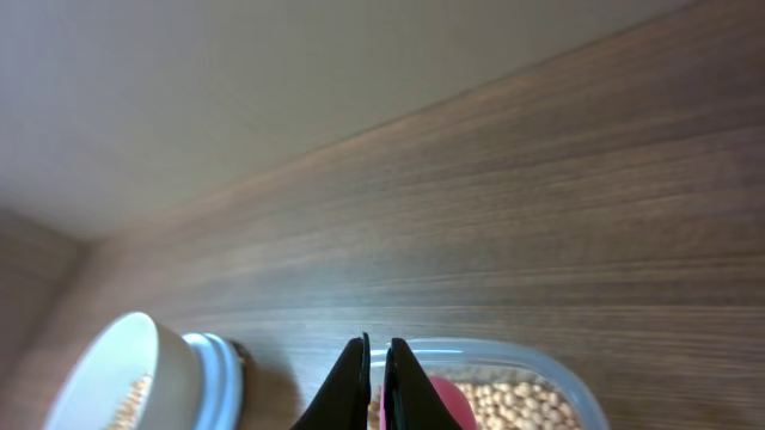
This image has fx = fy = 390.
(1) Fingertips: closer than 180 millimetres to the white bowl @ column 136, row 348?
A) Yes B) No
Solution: B
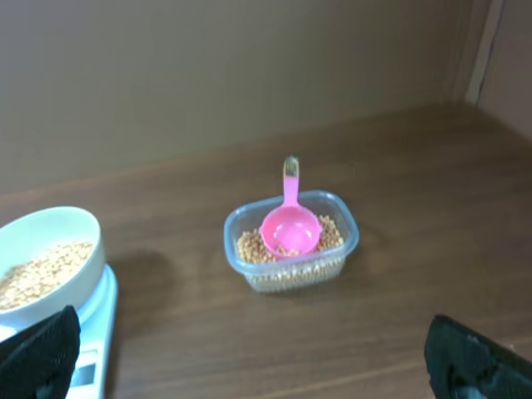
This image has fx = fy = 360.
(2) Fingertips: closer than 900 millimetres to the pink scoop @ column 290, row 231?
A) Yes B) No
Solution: A
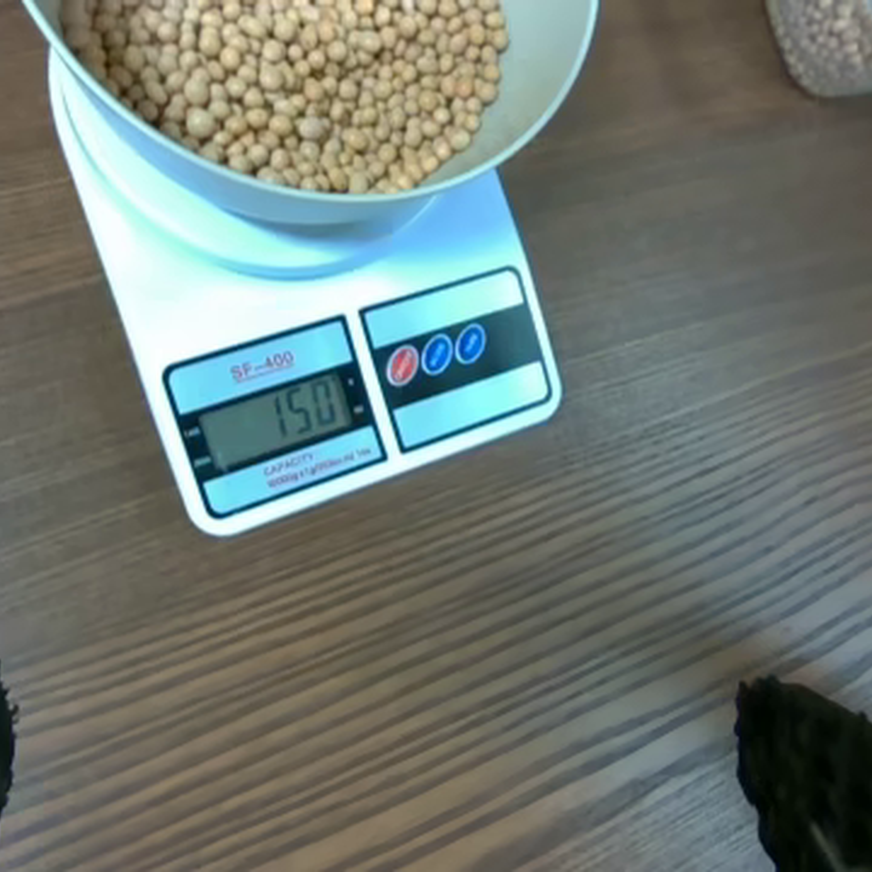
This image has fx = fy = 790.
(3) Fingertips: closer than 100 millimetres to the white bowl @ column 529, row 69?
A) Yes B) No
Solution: B
